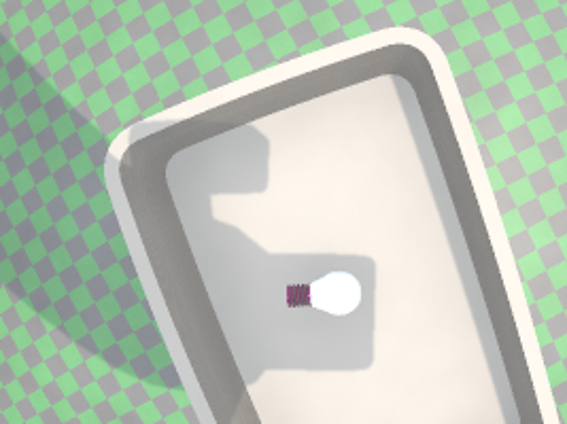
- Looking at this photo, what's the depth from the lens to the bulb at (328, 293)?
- approximately 10.9 in
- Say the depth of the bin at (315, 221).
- approximately 11.7 in
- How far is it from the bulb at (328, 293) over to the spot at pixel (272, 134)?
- approximately 3.4 in
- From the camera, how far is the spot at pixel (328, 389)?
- approximately 11.8 in
